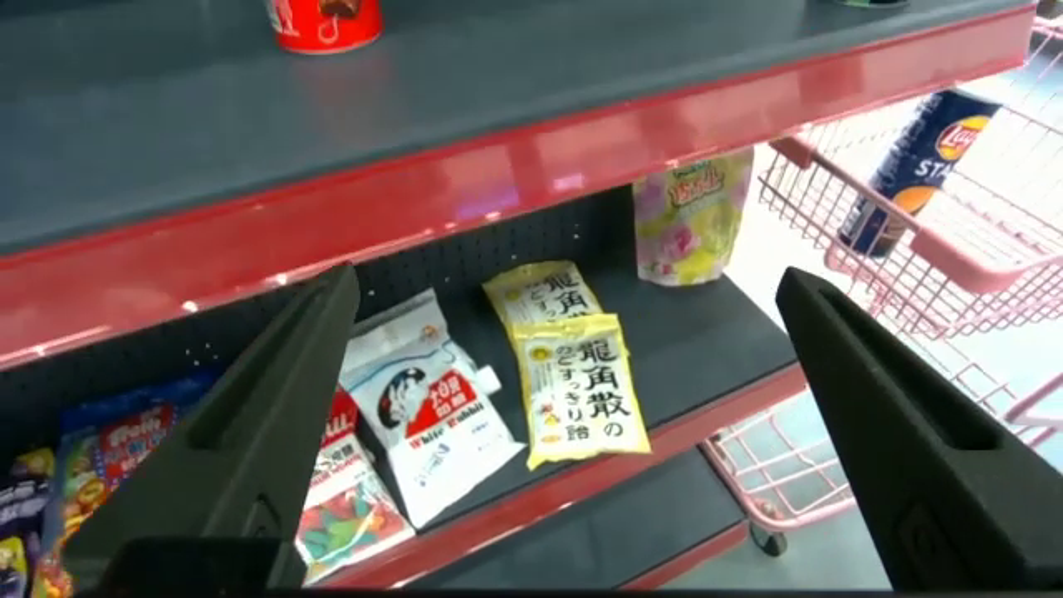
**Question:** Find the depth of the cart. (Unit: centimeters) Roughly is fine.
**Answer:** About 50 centimetres

**Question:** How wide do my fingers need to spread to hold the yellow pouch at (582, 401)? (Unit: centimeters) Roughly is fine.
**Answer:** About 12 centimetres

**Question:** What is the direct line distance between the cart at (965, 281) and the yellow pouch at (582, 401)? (Unit: centimeters) Roughly is fine.
**Answer:** About 38 centimetres

**Question:** Depth to the yellow pouch at (582, 401), please. (Unit: centimeters) Roughly is fine.
**Answer:** About 60 centimetres

